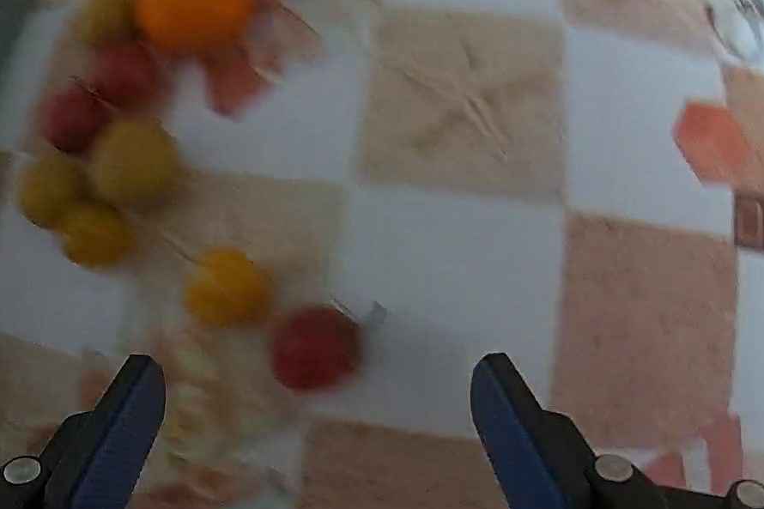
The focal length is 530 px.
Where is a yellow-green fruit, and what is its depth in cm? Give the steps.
Position in the image: (136, 159)
Opposite edges: (134, 118), (138, 208)
Apparent size = √((138 − 134)² + (208 − 118)²) = 90 px
True size ≈ 2.7 cm
Distance = focal length × true size / apparent size = 530 × 2.7 / 90 = 15.9 cm
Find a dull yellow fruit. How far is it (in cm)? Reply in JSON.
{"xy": [54, 182], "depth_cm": 14.8}
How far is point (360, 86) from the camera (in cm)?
16.1
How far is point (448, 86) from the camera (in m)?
0.157
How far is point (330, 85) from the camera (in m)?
0.163
